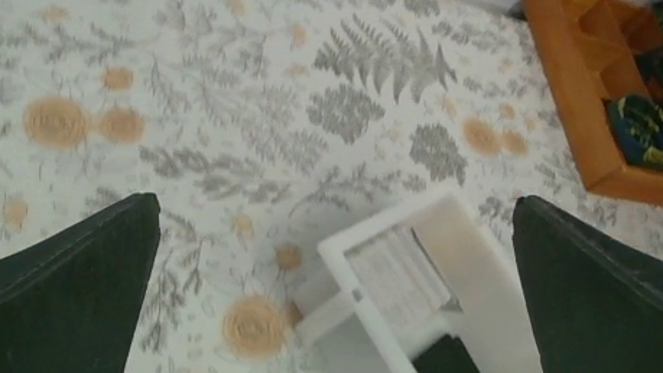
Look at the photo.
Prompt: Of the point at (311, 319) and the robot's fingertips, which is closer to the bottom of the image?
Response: the point at (311, 319)

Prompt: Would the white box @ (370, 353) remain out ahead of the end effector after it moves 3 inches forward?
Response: no

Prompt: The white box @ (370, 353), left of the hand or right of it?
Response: right

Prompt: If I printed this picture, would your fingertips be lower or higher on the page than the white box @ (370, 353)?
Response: higher

